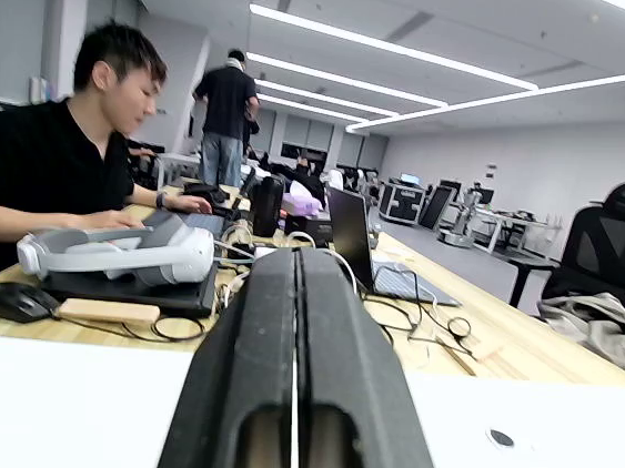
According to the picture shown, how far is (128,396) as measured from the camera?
0.334 meters

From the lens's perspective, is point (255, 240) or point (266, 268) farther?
point (255, 240)

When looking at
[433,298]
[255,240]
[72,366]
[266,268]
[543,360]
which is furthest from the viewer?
[255,240]

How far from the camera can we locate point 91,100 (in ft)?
2.633

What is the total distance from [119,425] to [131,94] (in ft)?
2.551

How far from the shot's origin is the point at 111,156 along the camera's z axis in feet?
3.000

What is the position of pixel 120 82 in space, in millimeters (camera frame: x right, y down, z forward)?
(-459, -361, 798)

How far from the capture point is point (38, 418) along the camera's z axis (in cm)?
28.3

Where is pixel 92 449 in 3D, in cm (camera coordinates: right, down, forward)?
(-18.6, 18.3, 26.9)

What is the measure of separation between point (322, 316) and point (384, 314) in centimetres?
68.5

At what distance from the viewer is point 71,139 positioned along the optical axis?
797 mm

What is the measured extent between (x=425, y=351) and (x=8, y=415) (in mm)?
574

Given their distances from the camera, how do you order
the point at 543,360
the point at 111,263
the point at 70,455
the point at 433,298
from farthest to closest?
the point at 433,298 > the point at 543,360 > the point at 111,263 > the point at 70,455

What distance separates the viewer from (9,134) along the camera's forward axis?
711 millimetres

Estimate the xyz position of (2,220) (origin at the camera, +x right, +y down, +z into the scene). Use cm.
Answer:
(-64.4, -2.8, 66.9)

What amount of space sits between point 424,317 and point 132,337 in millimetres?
577

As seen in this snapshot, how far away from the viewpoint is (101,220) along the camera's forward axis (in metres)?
0.763

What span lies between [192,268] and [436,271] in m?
0.945

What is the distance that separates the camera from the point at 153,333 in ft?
1.504

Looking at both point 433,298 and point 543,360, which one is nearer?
point 543,360

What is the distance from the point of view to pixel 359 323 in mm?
66

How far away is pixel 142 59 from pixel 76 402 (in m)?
0.791

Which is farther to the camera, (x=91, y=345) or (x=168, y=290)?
(x=168, y=290)
